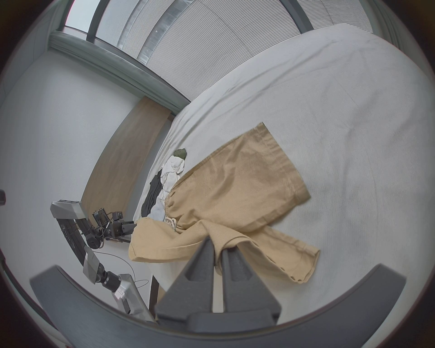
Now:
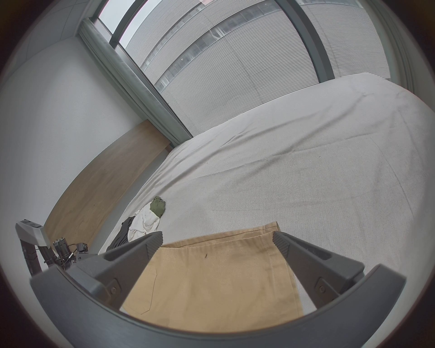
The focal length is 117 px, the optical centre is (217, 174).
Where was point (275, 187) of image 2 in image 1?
[260, 108]
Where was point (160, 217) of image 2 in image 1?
[184, 159]
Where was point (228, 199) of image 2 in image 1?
[232, 124]
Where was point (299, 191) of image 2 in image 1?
[275, 106]
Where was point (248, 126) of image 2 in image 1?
[239, 79]
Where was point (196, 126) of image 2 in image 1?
[192, 91]
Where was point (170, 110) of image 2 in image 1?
[164, 81]
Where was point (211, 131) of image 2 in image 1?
[208, 90]
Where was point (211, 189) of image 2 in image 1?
[220, 125]
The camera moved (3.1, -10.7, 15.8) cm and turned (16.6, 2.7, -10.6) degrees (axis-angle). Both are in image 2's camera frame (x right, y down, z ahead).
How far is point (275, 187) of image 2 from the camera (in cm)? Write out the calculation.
Same point in image 1: (260, 108)
Lens distortion: too large to triangulate
Estimated depth ≈ 22.7 cm
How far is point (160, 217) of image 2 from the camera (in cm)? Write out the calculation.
Same point in image 1: (184, 159)
Lens distortion: too large to triangulate
Estimated depth ≈ 41.5 cm
